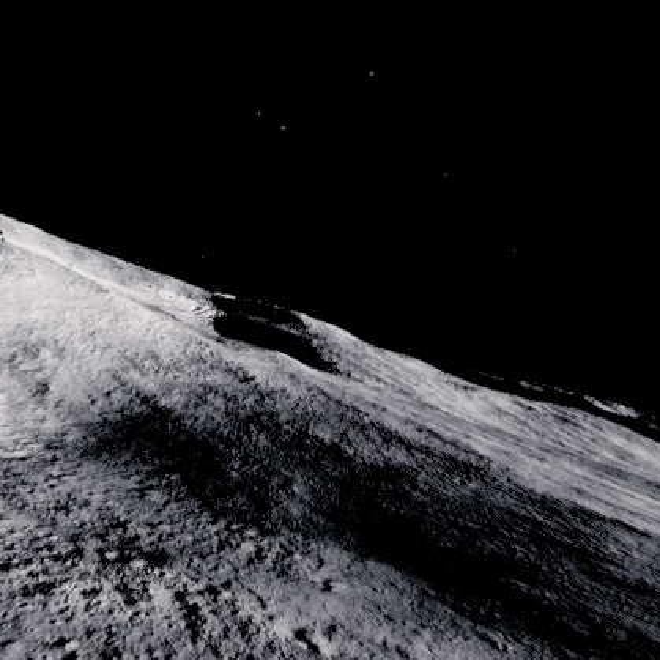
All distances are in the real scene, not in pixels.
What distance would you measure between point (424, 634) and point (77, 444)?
38.3 meters

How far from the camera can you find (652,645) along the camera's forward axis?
2771cm

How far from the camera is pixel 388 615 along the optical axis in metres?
24.6

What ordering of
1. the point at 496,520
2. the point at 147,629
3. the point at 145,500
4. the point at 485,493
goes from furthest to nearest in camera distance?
the point at 485,493 → the point at 496,520 → the point at 145,500 → the point at 147,629

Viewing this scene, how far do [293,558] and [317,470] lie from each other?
25.0 m

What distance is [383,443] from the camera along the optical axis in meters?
77.7

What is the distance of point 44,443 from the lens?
45170 millimetres

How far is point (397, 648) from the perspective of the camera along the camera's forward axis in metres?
20.6

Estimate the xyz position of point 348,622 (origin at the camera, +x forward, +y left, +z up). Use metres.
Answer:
(22.18, -0.75, -12.98)

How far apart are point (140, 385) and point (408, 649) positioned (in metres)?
59.0

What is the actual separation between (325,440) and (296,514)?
29332 millimetres

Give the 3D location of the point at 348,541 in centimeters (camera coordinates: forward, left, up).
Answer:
(3790, -127, -1598)

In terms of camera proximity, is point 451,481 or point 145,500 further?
point 451,481

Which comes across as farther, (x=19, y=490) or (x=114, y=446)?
(x=114, y=446)

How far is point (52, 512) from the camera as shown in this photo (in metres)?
27.2

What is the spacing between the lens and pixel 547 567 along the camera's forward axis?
38.3 metres

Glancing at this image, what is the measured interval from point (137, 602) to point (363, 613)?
10982 mm

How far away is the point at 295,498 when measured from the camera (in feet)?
150

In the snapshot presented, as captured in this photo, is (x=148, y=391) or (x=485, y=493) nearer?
(x=485, y=493)

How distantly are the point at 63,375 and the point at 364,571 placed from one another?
49.5 metres

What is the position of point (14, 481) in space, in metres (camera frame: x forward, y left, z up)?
(31.48, 20.82, -10.07)

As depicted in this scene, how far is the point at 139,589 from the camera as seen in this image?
1947cm

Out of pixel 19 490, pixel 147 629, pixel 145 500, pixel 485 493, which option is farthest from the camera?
pixel 485 493
